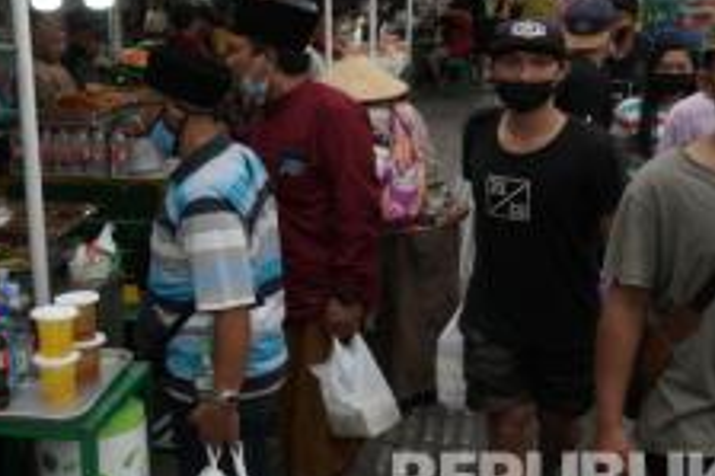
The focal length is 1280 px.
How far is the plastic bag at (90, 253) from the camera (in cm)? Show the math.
Opposite edges: (103, 223), (103, 284)
True span: about 22.6 cm
Apparent span = 284 - 223 = 61 px
Distance = focal length * true span / apparent span = 1280 * 22.6 / 61 = 474.2 cm
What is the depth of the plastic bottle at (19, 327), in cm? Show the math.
Opposite edges: (15, 280), (23, 382)
True span: about 29.4 cm
Apparent span = sqrt((23 - 15)^2 + (382 - 280)^2) = 102 px
Distance = focal length * true span / apparent span = 1280 * 29.4 / 102 = 368.9 cm
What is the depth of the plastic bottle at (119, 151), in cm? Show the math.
Opposite edges: (119, 131), (120, 176)
True span: about 19.8 cm
Apparent span = sqrt((120 - 119)^2 + (176 - 131)^2) = 45 px
Distance = focal length * true span / apparent span = 1280 * 19.8 / 45 = 563.2 cm
